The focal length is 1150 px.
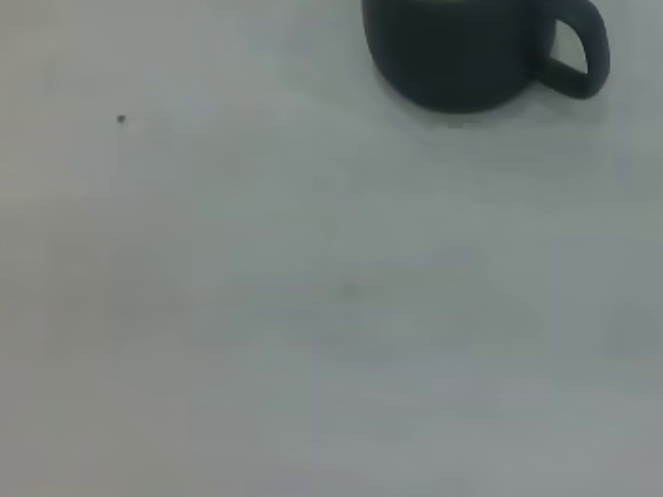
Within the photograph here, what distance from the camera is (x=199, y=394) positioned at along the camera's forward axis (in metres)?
0.517

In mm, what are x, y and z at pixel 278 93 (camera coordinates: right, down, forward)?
(-27, -80, 591)

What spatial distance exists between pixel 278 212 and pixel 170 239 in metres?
0.052

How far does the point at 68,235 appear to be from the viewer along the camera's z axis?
56.4cm

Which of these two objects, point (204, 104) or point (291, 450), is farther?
point (204, 104)

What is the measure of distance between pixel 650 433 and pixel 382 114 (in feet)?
0.675

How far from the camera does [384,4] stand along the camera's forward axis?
20.55 inches

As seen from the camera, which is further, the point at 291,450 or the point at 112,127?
the point at 112,127

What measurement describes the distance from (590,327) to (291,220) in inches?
5.92

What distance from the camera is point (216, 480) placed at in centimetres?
49.8

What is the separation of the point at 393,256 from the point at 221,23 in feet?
0.556

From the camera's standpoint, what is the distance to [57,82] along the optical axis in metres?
0.608

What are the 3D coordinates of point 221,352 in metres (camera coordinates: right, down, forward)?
(-0.049, 0.047, 0.526)

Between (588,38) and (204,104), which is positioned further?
(204,104)

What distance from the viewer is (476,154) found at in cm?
56.1

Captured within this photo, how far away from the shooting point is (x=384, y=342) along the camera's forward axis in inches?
20.45

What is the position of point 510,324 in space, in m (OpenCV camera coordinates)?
(0.081, 0.034, 0.516)

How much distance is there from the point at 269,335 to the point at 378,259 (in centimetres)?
6.2

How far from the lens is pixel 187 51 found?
23.97 inches

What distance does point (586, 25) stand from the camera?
52.6 centimetres

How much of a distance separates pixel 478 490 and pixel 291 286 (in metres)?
0.128
